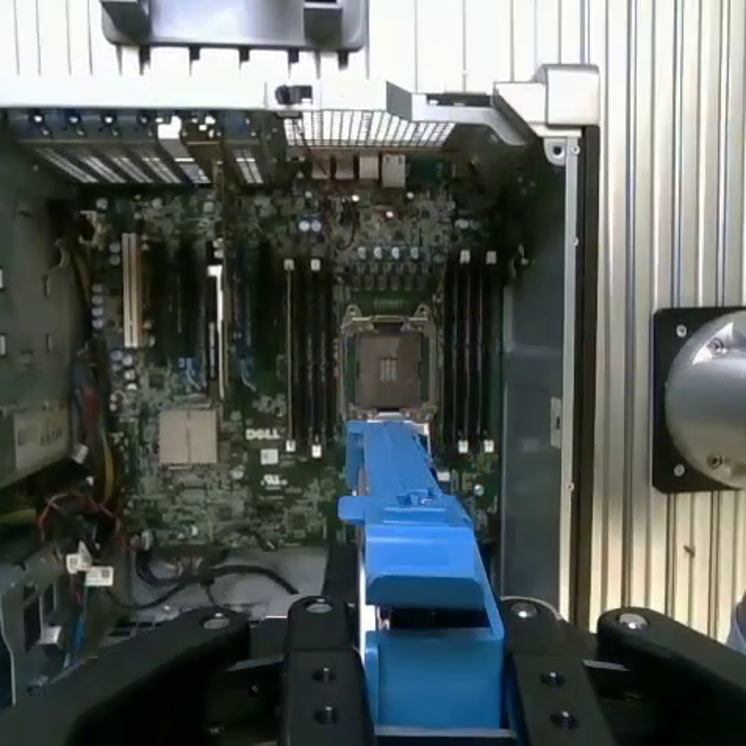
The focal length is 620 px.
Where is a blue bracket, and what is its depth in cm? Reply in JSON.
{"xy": [433, 676], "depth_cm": 9.9}
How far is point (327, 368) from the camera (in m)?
0.492
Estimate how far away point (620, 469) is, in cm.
54.5
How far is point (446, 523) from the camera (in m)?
0.125
